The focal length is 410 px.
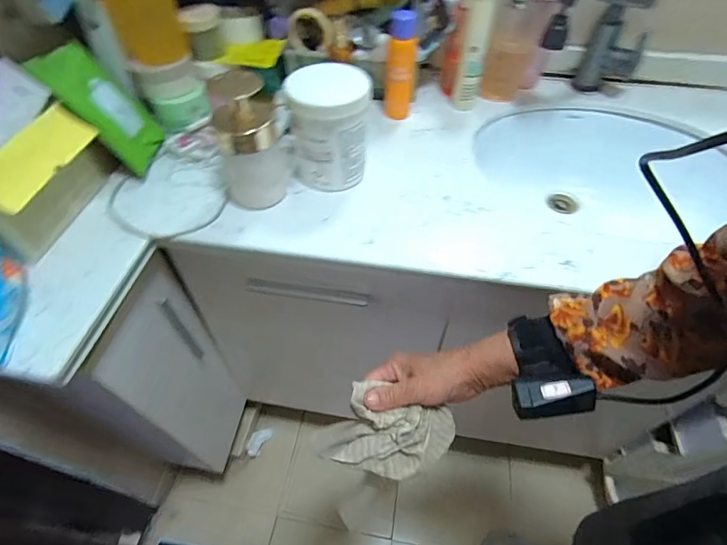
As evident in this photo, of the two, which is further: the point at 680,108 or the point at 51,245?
the point at 680,108

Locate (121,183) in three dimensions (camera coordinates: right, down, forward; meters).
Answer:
(-0.362, -0.133, 0.618)

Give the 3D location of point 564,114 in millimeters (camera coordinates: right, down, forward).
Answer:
(390, -307, 804)

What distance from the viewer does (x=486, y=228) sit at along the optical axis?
0.885m

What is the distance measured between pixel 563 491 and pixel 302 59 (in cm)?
124.1

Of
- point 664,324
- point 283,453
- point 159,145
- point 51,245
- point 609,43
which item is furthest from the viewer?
point 283,453

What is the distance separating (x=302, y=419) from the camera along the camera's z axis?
123.0 centimetres

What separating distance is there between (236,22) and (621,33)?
0.671 metres

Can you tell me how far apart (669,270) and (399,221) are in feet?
1.705

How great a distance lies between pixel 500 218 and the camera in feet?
2.892

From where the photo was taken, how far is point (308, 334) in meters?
0.824

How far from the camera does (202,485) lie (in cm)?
110.7

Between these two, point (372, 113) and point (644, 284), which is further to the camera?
point (372, 113)

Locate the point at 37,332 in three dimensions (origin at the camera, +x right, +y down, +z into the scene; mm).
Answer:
(-365, 67, 464)

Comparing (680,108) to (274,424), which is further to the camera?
(274,424)

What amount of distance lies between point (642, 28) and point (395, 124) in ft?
1.531

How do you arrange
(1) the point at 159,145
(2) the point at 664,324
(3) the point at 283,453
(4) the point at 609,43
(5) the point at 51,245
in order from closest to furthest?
(2) the point at 664,324
(5) the point at 51,245
(1) the point at 159,145
(4) the point at 609,43
(3) the point at 283,453

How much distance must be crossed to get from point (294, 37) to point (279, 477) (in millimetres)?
1069

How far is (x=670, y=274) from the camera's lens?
0.346 m

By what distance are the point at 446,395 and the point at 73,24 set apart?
0.683m

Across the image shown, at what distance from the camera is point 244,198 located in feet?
1.964

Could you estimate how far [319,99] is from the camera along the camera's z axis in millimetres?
574

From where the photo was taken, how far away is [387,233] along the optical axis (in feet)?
2.731
